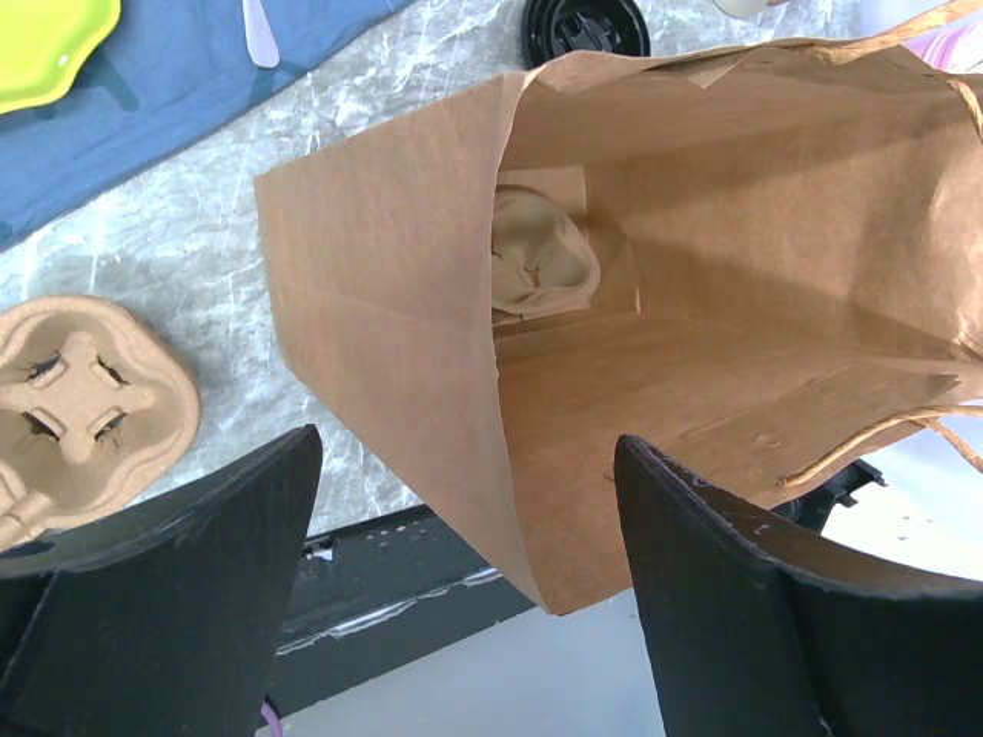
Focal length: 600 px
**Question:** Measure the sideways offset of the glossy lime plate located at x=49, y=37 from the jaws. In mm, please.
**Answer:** 221 mm left.

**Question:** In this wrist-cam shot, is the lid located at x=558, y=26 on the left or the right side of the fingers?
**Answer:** Right.

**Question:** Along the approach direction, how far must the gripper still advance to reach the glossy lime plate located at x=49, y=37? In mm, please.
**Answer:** 240 mm.

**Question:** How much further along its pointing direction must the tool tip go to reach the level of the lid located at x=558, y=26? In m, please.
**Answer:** 0.388 m.

